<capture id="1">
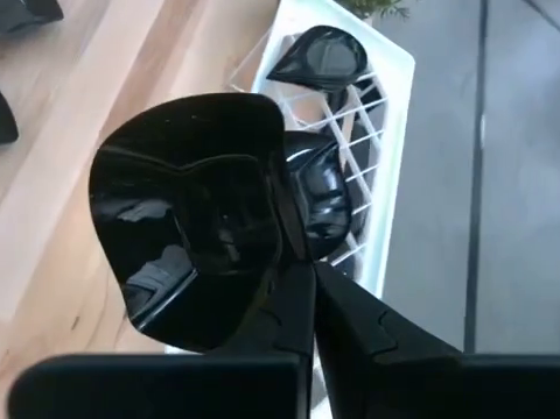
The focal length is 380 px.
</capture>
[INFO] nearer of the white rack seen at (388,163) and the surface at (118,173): the surface at (118,173)
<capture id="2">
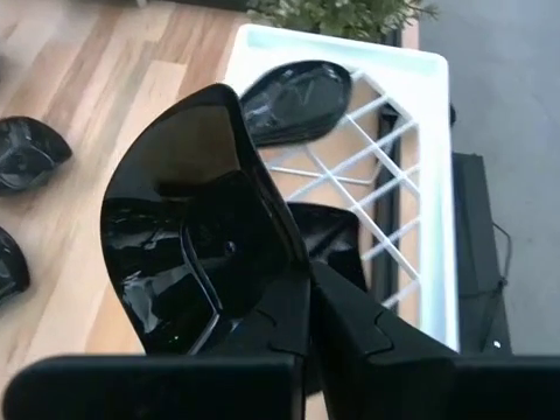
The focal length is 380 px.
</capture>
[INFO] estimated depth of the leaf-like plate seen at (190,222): 5.1 in
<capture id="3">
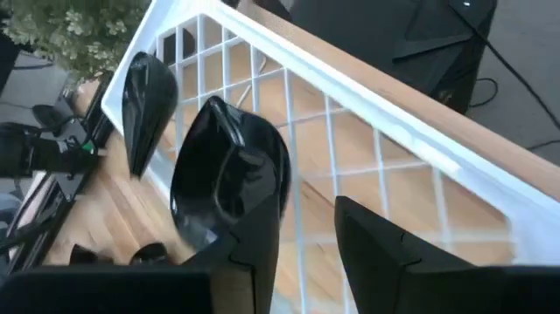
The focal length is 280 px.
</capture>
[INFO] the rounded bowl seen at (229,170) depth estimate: 6.5 in
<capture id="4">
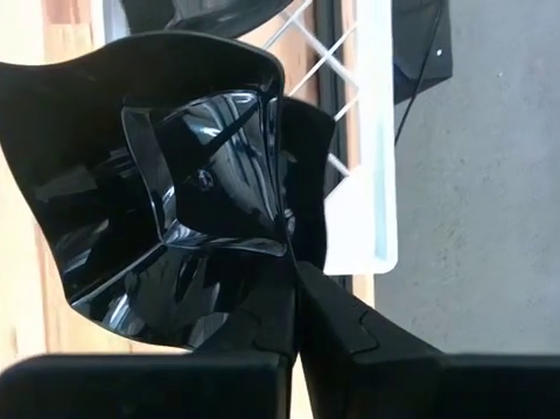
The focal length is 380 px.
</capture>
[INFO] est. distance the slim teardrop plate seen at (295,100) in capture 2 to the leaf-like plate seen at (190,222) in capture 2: 4.7 in
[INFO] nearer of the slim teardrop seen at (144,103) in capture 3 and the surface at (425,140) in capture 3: the surface at (425,140) in capture 3
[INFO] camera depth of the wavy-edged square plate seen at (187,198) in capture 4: 4.7 in
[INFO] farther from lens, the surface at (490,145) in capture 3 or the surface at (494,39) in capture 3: the surface at (494,39) in capture 3
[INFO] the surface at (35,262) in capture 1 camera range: 12.5 in
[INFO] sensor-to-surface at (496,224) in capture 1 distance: 80.0 in
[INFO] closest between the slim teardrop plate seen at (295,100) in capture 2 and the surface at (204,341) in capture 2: the surface at (204,341) in capture 2
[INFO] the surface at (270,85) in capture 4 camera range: 4.3 in
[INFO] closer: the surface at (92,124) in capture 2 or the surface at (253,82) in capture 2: the surface at (253,82) in capture 2
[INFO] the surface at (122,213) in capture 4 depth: 4.8 in
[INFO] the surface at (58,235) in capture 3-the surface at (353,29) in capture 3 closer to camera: the surface at (58,235) in capture 3
